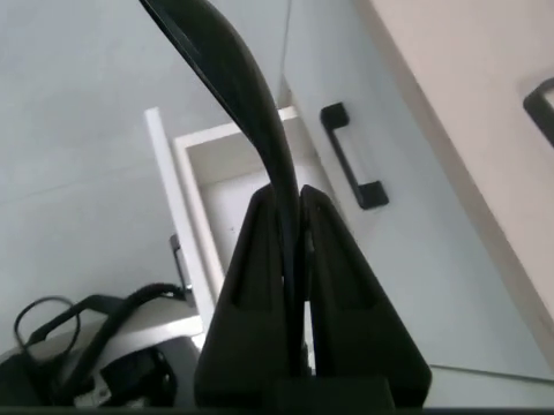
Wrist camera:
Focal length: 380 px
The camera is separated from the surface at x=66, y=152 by 99.0 centimetres.
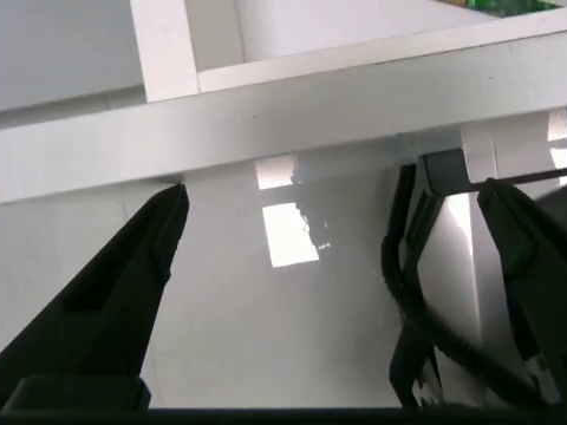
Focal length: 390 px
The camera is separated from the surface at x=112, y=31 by 31.5 centimetres.
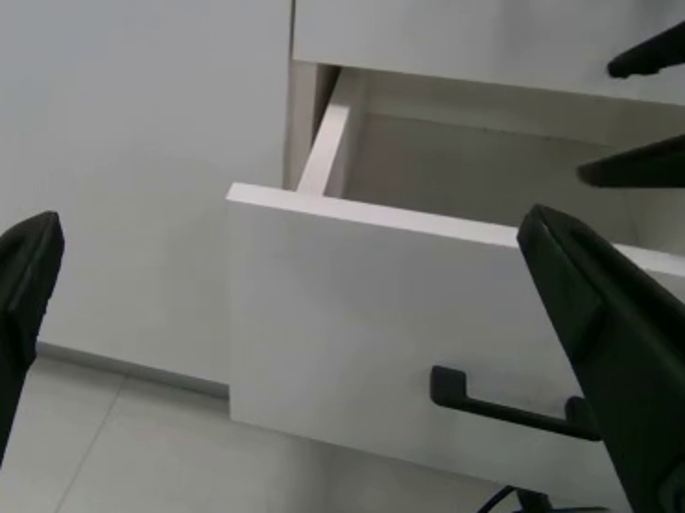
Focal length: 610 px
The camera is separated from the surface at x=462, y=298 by 33.3 centimetres.
